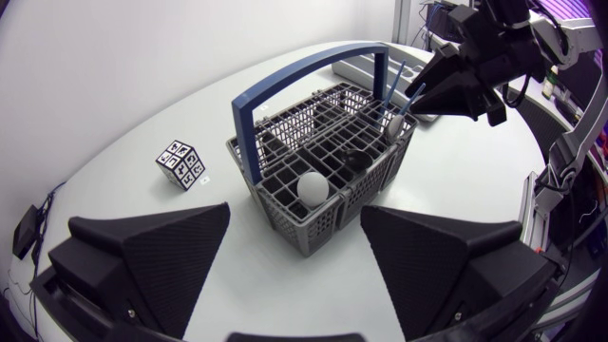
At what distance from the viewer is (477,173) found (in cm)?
32.0

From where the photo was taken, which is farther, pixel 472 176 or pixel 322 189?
pixel 472 176

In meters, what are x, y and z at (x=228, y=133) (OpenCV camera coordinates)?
(-0.148, -0.048, 0.463)

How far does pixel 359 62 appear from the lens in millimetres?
587

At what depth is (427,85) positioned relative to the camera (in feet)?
0.75

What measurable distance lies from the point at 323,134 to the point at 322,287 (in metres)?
0.20

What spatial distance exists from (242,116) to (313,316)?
244mm

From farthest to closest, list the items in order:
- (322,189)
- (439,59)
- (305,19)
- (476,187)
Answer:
(305,19)
(476,187)
(439,59)
(322,189)

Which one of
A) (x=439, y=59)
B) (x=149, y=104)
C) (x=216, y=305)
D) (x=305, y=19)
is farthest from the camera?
(x=305, y=19)

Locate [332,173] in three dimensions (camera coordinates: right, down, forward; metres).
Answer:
(0.037, 0.018, 0.212)

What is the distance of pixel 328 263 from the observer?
0.26 meters

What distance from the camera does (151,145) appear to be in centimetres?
46.6

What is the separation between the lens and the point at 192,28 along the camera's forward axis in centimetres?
51.1

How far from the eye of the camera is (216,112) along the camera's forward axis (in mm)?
527

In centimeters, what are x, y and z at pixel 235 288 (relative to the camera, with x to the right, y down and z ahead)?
(-8.1, 18.0, 24.2)

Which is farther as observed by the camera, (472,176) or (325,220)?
(472,176)

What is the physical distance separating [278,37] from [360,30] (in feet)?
1.71

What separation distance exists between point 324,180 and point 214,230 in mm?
108

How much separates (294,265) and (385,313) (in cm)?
14.1

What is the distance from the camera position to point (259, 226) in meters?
0.31

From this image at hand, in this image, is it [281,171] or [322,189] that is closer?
[322,189]

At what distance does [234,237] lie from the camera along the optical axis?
29.6 centimetres

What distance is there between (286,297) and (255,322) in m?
0.06
